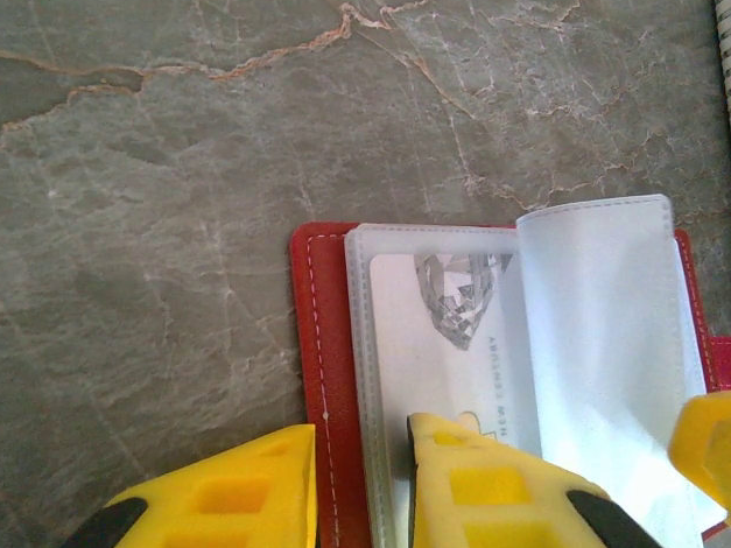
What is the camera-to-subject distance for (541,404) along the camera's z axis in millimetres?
112

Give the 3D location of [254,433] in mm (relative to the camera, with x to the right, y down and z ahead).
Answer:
(-22, 31, 89)

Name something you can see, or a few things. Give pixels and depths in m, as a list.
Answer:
- card holder (311, 342): 0.095 m
- credit card (443, 342): 0.103 m

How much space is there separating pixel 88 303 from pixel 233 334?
0.026 meters

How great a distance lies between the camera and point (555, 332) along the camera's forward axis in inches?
4.35

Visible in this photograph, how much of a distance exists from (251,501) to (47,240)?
0.055m

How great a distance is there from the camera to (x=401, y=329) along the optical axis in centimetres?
9.9

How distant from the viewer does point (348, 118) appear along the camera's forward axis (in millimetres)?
110

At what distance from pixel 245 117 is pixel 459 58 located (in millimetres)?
70

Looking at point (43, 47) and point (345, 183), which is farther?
point (345, 183)

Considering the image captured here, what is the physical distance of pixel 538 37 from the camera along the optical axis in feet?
0.499

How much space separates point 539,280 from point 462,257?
0.069 ft

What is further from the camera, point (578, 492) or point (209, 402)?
point (209, 402)

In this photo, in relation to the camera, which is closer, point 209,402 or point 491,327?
point 209,402

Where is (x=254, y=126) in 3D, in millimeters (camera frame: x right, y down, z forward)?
(-24, -31, 97)

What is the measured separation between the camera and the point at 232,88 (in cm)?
9.6

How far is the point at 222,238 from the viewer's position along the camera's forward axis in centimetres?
9.1

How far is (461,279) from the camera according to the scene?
10.8 cm
